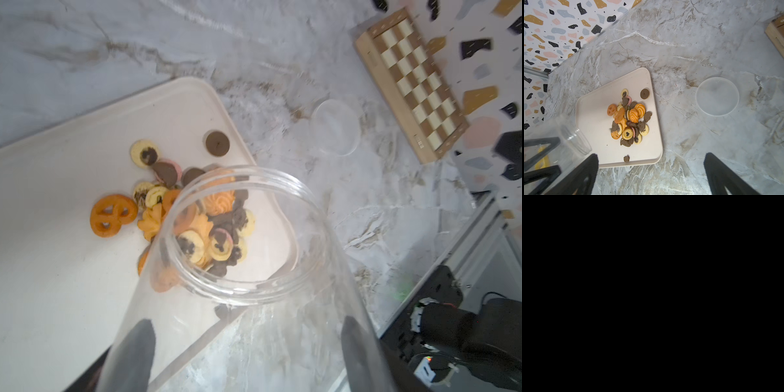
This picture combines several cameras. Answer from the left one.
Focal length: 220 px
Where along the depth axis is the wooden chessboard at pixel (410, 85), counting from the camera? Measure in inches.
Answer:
15.5in
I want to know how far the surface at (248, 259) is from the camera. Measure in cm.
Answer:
27.5cm
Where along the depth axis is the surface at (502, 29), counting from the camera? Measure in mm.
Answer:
376mm
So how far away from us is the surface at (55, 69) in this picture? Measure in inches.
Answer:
9.1in
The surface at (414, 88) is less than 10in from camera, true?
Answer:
No
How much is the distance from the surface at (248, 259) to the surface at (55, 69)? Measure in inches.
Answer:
11.6in
